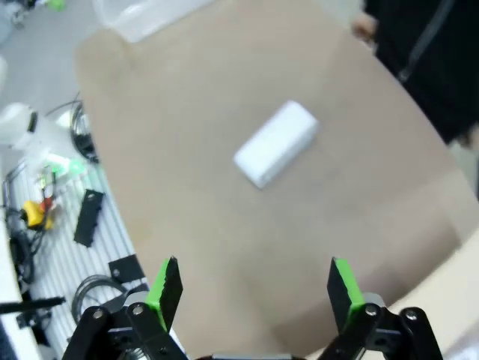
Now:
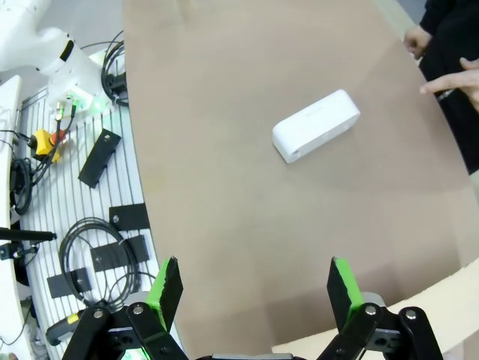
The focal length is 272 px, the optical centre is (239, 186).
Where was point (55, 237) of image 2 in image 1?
[64, 300]
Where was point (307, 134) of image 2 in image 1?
[269, 157]
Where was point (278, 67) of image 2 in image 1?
[231, 94]
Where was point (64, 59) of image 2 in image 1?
[32, 131]
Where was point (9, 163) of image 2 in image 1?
[7, 238]
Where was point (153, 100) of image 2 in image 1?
[121, 155]
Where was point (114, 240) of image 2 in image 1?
[120, 292]
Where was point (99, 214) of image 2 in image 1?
[100, 270]
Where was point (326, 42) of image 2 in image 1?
[274, 55]
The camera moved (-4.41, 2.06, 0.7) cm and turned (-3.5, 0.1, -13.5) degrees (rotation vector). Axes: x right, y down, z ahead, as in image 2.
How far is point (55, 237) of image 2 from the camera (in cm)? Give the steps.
In image 1: (64, 300)
Lens distortion: too large to triangulate
Depth by eye ≈ 54.1 cm
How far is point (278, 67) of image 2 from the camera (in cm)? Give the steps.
In image 1: (231, 94)
Lens distortion: too large to triangulate
Depth by eye ≈ 47.5 cm
